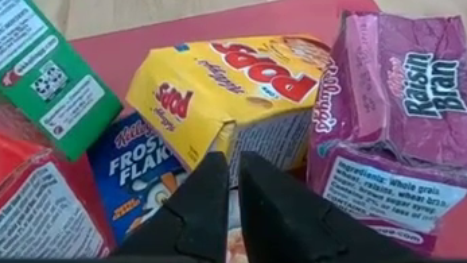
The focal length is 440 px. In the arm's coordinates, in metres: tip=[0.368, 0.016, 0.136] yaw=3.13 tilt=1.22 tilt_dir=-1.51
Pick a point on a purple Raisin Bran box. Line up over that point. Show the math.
Purple Raisin Bran box: at (400, 105)
Spot straight below the gripper: below the picture
Offset right in the picture ≈ 0.053 m
Offset up in the picture ≈ 0.028 m
Picture right, in the arm's axes = (cos(yaw), sin(yaw)) = (cos(3.13), sin(3.13)) = (-1.000, 0.012)
Picture up, in the arm's axes = (-sin(yaw), cos(yaw)) = (-0.012, -1.000)
Move = offset right · picture right + offset up · picture up = 0.053 · (-1.000, 0.012) + 0.028 · (-0.012, -1.000) = (-0.053, -0.027) m
Target = tip + move = (0.368, 0.016) + (-0.053, -0.027) = (0.315, -0.011) m
Distance to move = √((-0.053)² + (-0.027)²) = 0.059 m
Lined up before the move (within 0.02 m)? 0.059 ≥ 0.02, so no
